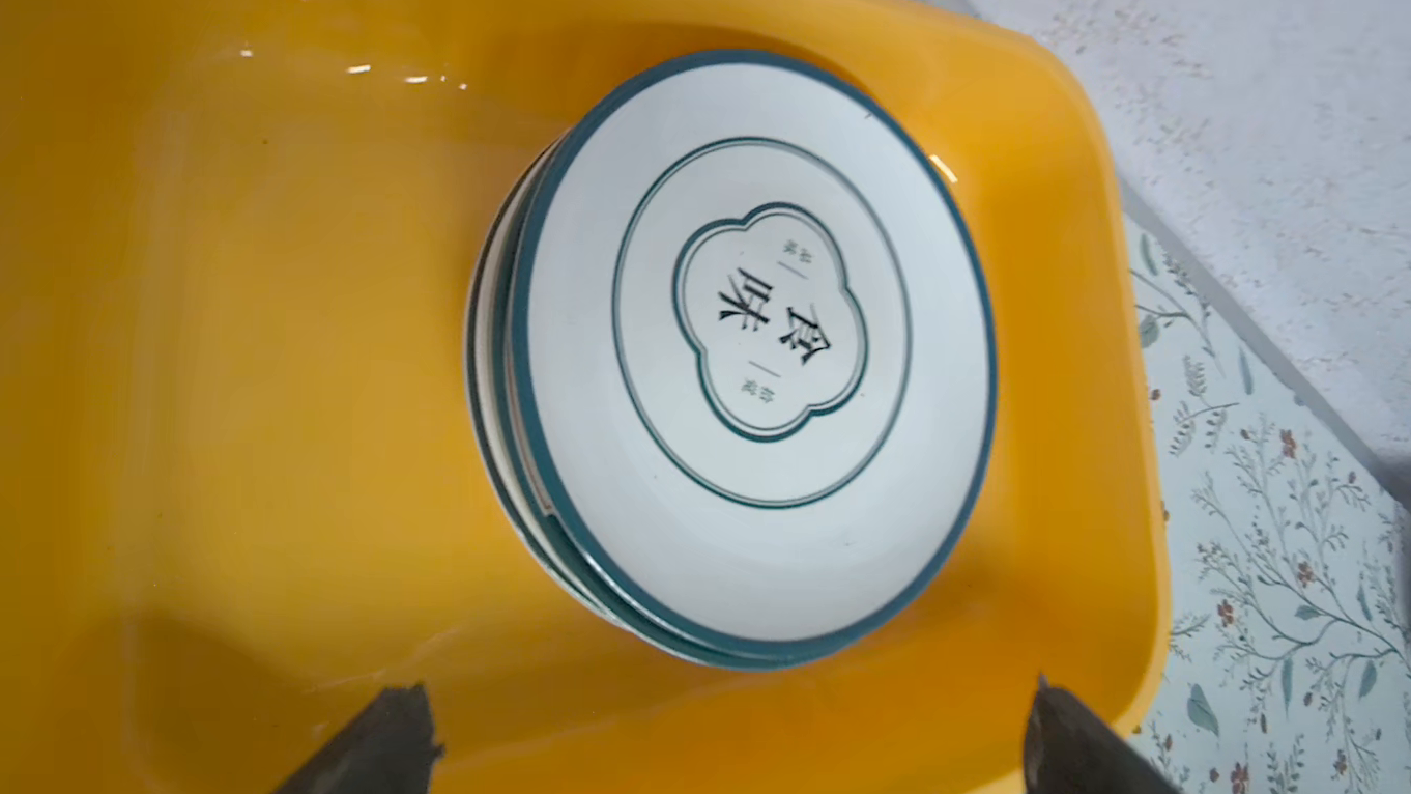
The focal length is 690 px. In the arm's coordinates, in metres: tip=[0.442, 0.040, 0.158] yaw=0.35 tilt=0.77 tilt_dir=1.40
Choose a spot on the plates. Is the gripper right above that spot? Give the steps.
Plates: pixel (758, 359)
Spot straight below the gripper: (518, 581)
Gap right in the picture ~ 0.067 m
Gap up in the picture ~ 0.066 m
Picture right, in the arm's axes = (cos(yaw), sin(yaw)) = (cos(0.35), sin(0.35)) = (0.939, 0.343)
Picture up, in the arm's axes = (-sin(yaw), cos(yaw)) = (-0.343, 0.939)
Move = gap right * picture right + gap up * picture up = 0.067 * (0.939, 0.343) + 0.066 * (-0.343, 0.939) = (0.040, 0.085) m
New position = tip + move = (0.442, 0.040) + (0.040, 0.085) = (0.482, 0.125) m
Distance to move = sqrt(0.040**2 + 0.085**2) = 0.094 m
Lined up (within 0.02 m)? 0.094 >= 0.02, so no
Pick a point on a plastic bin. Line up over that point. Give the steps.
Plastic bin: pixel (111, 253)
Spot straight below the gripper: (518, 581)
Gap right in the picture ~ -0.110 m
Gap up in the picture ~ 0.087 m
Picture right, in the arm's axes = (cos(yaw), sin(yaw)) = (cos(0.35), sin(0.35)) = (0.939, 0.343)
Picture up, in the arm's axes = (-sin(yaw), cos(yaw)) = (-0.343, 0.939)
Move = gap right * picture right + gap up * picture up = -0.110 * (0.939, 0.343) + 0.087 * (-0.343, 0.939) = (-0.133, 0.044) m
New position = tip + move = (0.442, 0.040) + (-0.133, 0.044) = (0.309, 0.084) m
Distance to move = sqrt((-0.133)**2 + 0.044**2) = 0.140 m
Already lined up (within 0.02 m)? 0.140 >= 0.02, so no
